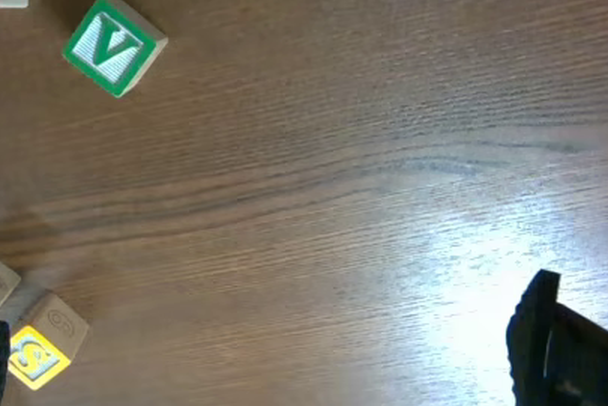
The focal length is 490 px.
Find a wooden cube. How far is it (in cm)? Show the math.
Position in the image: (48, 337)
Edge pixels: (21, 323), (69, 364)
Size in pixels = sqrt((69 - 21)^2 + (364 - 323)^2) = 63 px
Real size: about 3.2 cm
Distance from the camera = focal length * real size / size in pixels = 490 * 3.2 / 63 = 24.9 cm
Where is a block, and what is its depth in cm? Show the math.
Position in the image: (114, 45)
Edge pixels: (82, 22), (146, 69)
Size in pixels = sqrt((146 - 82)^2 + (69 - 22)^2) = 79 px
Real size: about 3.2 cm
Distance from the camera = focal length * real size / size in pixels = 490 * 3.2 / 79 = 19.8 cm
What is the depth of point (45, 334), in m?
0.249
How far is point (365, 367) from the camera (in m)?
0.282
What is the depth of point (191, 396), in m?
0.292
